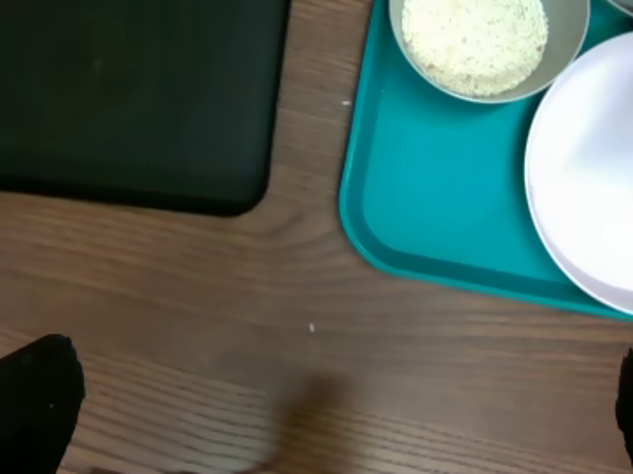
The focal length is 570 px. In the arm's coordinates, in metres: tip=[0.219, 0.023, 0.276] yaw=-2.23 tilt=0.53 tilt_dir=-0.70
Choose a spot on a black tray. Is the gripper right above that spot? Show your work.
Black tray: at (70, 58)
Going straight down, the gripper lands at: (340, 246)
Gap right in the picture ~ -0.184 m
Gap up in the picture ~ 0.125 m
Picture right, in the arm's axes = (cos(yaw), sin(yaw)) = (cos(-2.23), sin(-2.23)) = (-0.612, -0.790)
Picture up, in the arm's axes = (-sin(yaw), cos(yaw)) = (0.790, -0.612)
Move = gap right * picture right + gap up * picture up = -0.184 * (-0.612, -0.790) + 0.125 * (0.790, -0.612) = (0.211, 0.069) m
Goal = tip + move = (0.219, 0.023) + (0.211, 0.069) = (0.430, 0.092) m
Length of the move = sqrt(0.211**2 + 0.069**2) = 0.222 m
Lined up (within 0.02 m)? 0.222 >= 0.02, so no
